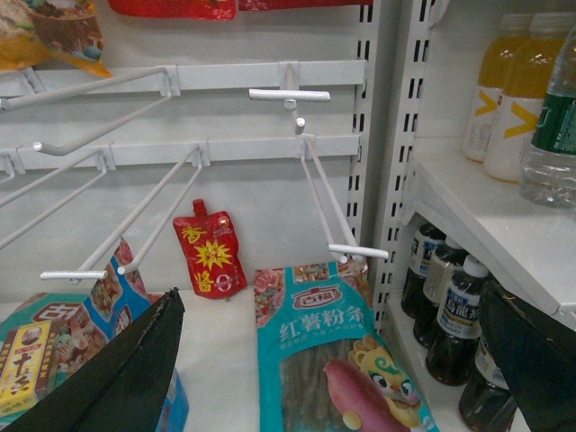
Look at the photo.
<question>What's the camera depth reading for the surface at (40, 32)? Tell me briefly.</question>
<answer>About 15.1in.</answer>
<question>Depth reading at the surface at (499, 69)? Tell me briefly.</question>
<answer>I'd say 17.2in.</answer>
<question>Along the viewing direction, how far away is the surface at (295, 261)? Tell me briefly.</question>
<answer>The camera is 25.4in from the surface at (295, 261).</answer>
